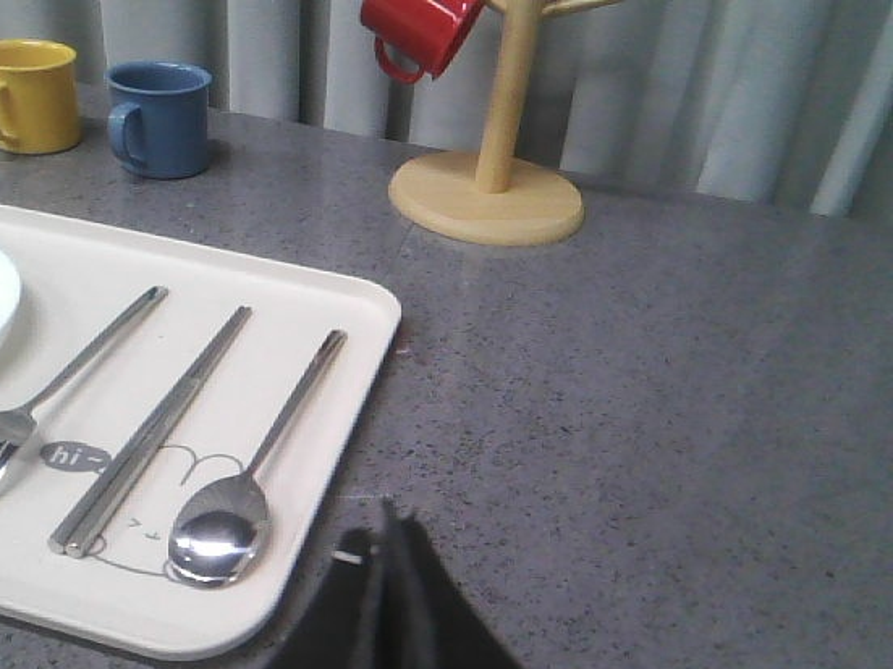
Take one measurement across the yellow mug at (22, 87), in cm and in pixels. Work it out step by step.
Physical span ≈ 9.2 cm
Edges: (19, 40), (27, 152)
Span in pixels = √((27 − 19)² + (152 − 40)²) = 112 px
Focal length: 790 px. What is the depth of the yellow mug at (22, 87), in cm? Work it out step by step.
Depth = focal length × physical span / span in pixels = 790 × 9.2 / 112 = 64.9 cm
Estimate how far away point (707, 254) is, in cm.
57.3
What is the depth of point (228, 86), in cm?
74.7
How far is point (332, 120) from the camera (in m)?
0.733
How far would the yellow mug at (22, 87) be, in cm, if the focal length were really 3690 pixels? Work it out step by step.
Depth = focal length × physical span / span in pixels = 3690 × 9.2 / 112 = 303.1 cm
